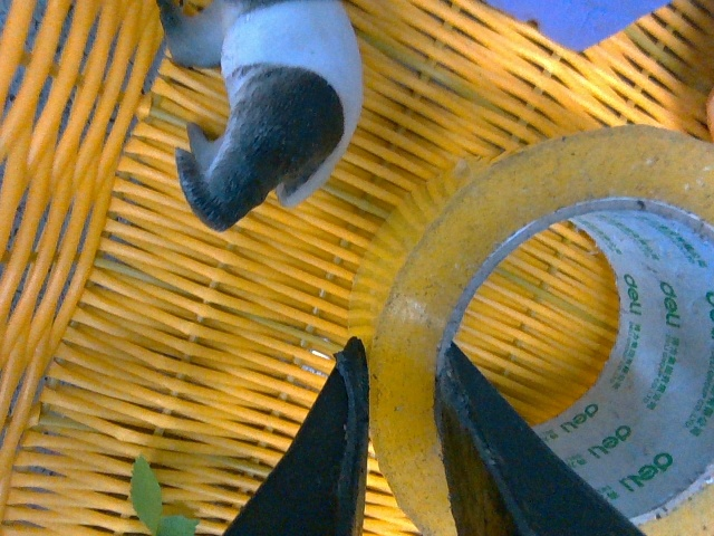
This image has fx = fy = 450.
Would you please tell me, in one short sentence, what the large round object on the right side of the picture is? It is a roll of tape.
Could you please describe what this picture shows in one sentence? A dark two-fingered gripper reaches over the rim of a roll of tape in a yellow woven basket, with a black-and-white toy animal, part of a bluish-purple object and a bit of green also in view.
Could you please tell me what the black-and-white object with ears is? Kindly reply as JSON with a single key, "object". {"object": "toy animal"}
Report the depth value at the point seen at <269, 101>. about 89mm
